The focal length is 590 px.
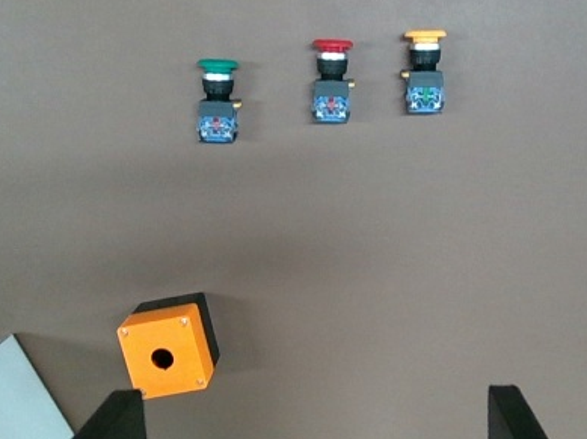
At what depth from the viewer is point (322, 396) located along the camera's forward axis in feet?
2.143

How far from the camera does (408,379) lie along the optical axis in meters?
0.640

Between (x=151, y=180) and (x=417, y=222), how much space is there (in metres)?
0.274

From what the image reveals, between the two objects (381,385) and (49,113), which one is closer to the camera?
(49,113)

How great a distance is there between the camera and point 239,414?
667 mm

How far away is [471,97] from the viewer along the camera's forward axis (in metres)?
0.556

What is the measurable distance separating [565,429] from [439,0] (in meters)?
0.487

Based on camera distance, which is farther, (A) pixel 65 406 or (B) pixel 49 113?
(A) pixel 65 406

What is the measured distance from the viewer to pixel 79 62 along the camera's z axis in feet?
1.916

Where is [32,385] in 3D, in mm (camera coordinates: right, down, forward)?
(-272, 174, 653)

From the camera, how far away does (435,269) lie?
1.985 feet

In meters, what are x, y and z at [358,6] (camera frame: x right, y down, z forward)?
(0.062, -0.203, 0.544)

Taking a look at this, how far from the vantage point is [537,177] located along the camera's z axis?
1.870ft

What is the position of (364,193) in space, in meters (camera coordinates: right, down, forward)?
(0.073, -0.026, 0.592)

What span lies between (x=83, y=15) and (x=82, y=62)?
0.044 m

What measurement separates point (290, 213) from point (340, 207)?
0.051m

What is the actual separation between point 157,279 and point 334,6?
1.091ft

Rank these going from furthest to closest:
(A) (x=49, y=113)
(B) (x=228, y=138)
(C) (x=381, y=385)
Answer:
(C) (x=381, y=385), (A) (x=49, y=113), (B) (x=228, y=138)

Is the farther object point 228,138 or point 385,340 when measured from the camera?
point 385,340

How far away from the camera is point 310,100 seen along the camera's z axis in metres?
0.572

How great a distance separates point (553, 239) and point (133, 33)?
0.469m

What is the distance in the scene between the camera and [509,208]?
0.581 metres

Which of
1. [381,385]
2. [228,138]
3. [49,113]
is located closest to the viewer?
[228,138]
